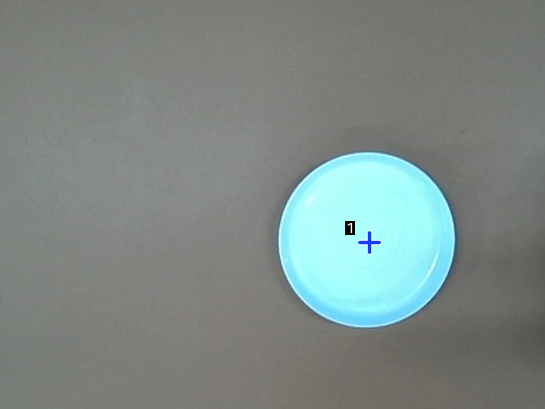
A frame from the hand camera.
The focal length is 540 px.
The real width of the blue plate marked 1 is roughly nineteen centimetres.
